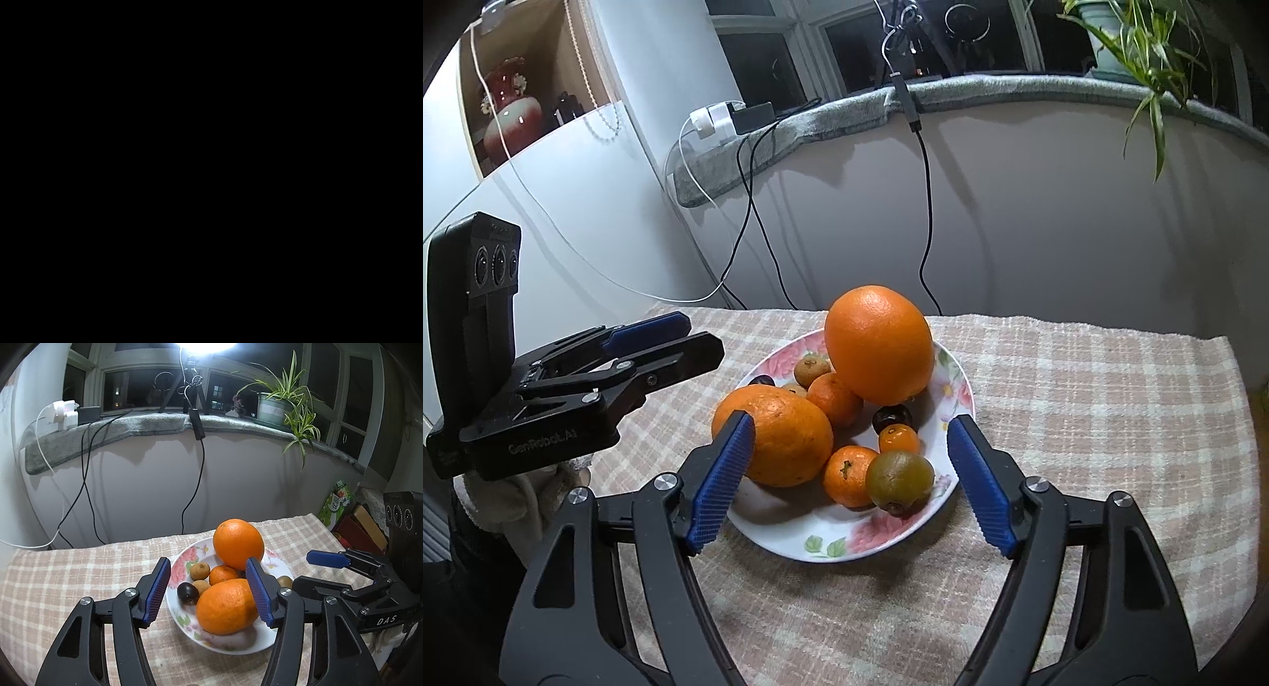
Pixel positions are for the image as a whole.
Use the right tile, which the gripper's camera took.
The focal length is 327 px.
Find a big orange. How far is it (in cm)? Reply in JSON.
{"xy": [877, 343], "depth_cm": 18.0}
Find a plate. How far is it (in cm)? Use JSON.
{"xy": [837, 532], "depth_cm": 15.2}
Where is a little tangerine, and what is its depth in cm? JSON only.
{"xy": [849, 475], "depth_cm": 16.4}
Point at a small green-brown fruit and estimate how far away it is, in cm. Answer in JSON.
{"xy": [898, 478], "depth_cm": 14.1}
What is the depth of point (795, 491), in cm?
19.4
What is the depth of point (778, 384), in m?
0.254
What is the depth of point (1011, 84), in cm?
21.8
